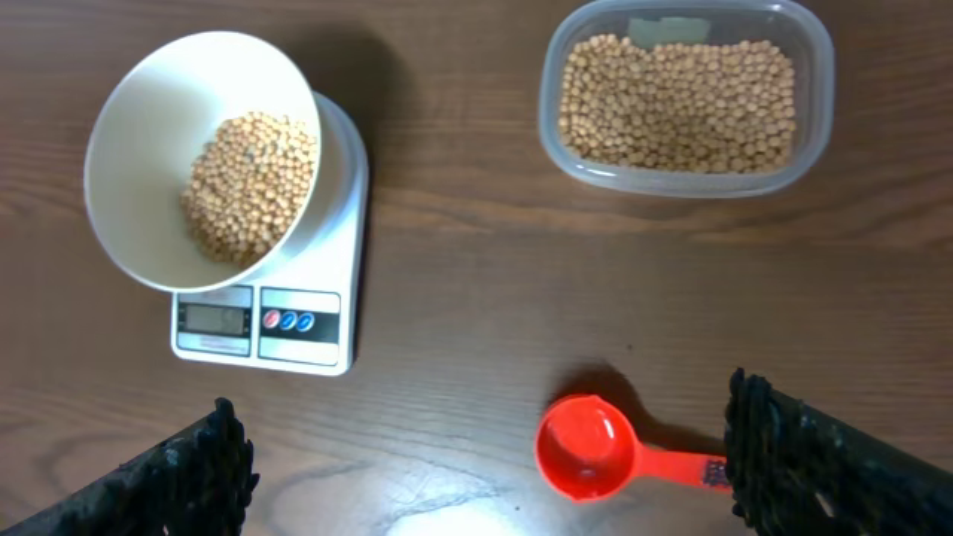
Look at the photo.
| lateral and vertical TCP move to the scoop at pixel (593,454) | right 81mm / down 180mm |
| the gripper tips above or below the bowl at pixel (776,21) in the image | below |
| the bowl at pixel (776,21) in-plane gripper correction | right 178mm / up 85mm |
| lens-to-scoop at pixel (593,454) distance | 324mm |
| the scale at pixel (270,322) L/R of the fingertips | left |
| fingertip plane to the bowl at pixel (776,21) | 245mm |
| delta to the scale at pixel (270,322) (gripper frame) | left 156mm / down 121mm / forward 244mm |
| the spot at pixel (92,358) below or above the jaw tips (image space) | above |
